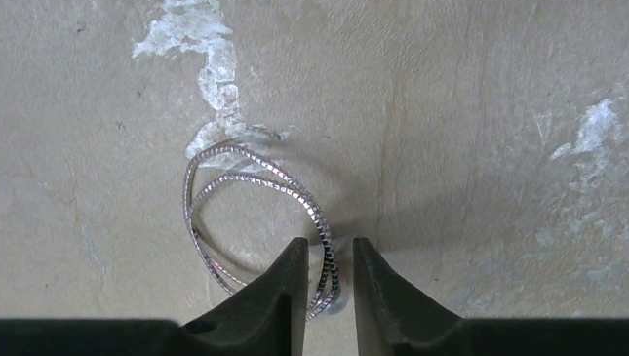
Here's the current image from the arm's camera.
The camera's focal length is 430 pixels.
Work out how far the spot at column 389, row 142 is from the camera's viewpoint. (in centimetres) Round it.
13 centimetres, roughly.
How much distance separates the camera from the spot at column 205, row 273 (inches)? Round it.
I'd say 7 inches.
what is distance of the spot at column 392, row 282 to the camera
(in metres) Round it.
0.10 metres from the camera.
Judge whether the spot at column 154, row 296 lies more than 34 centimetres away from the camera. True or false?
false
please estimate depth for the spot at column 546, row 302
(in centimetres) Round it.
Somewhere near 14 centimetres.
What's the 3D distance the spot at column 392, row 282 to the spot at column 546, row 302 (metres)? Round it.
It's about 0.08 metres.
